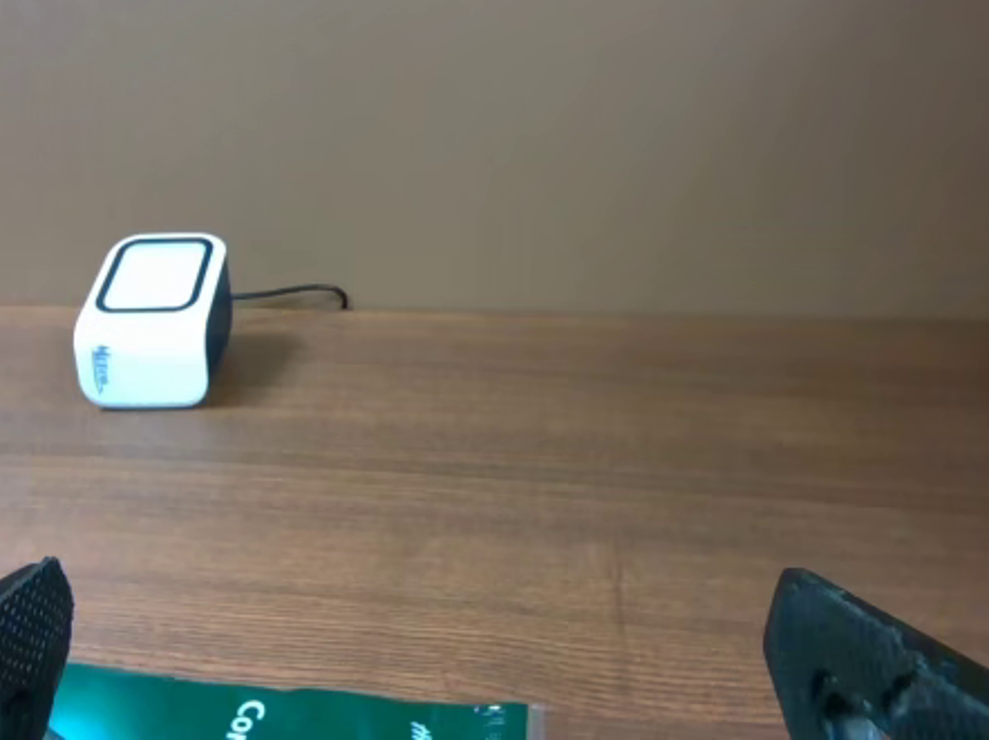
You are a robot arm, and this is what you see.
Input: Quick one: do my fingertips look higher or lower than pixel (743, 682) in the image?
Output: Higher
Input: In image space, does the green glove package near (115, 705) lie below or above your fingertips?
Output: Below
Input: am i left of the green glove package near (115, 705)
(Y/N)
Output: N
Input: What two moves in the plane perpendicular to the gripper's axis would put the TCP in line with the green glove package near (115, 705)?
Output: 0.118 m left, then 0.175 m down
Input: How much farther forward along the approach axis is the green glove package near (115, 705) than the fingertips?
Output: Approximately 0.122 m
